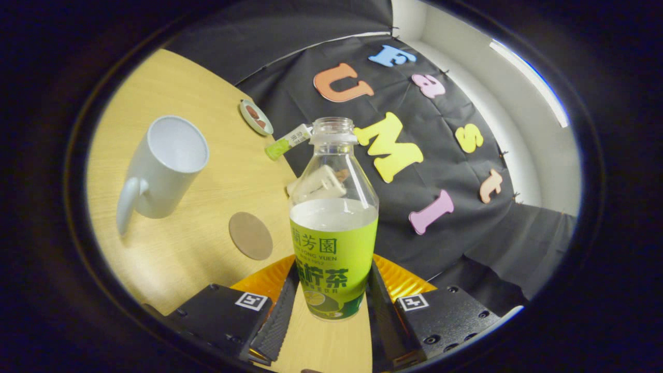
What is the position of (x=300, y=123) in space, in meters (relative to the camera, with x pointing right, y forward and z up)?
(-0.180, 0.773, 0.385)

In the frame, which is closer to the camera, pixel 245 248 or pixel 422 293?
pixel 422 293

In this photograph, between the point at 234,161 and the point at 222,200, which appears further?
the point at 234,161

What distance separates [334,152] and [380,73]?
3.507 feet

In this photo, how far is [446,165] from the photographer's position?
2.619 ft

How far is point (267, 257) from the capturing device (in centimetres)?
26.4

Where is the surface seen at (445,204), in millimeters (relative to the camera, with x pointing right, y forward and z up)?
(613, 791, -97)

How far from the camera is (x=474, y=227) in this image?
755mm

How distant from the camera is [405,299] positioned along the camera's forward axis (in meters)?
0.064

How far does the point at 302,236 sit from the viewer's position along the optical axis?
0.097 meters

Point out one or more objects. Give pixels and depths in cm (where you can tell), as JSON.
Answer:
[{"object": "white mug", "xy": [162, 165]}, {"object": "clear uncapped bottle", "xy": [334, 228]}, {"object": "round brown coaster", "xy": [250, 235], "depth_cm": 26.2}, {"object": "small green-and-white tube", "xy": [287, 141], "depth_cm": 54.2}, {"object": "wooden table", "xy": [207, 191], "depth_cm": 22.2}, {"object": "small round dish", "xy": [256, 117]}]

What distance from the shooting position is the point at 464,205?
776mm

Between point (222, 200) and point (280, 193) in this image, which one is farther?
point (280, 193)

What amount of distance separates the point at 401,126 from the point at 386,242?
2.367ft

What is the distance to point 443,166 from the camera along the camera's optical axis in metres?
0.799

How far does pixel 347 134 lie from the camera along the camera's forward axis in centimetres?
10.3

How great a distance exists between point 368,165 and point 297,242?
2.467ft

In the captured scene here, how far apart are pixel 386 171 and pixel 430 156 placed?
29.2 cm
